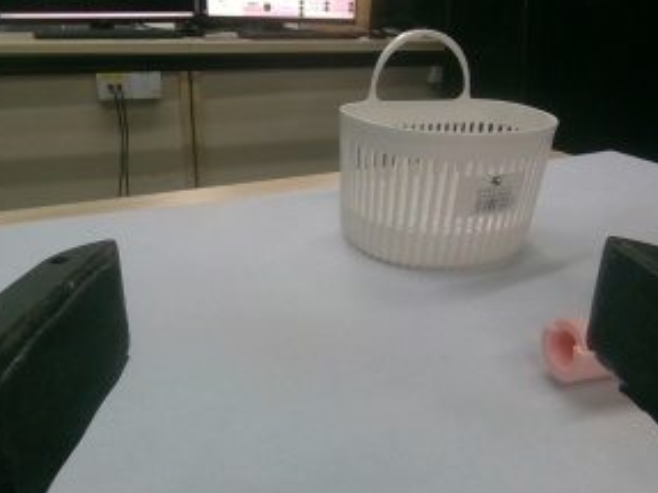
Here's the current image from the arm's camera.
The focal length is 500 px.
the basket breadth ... 14.3 cm.
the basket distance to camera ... 31.3 cm.
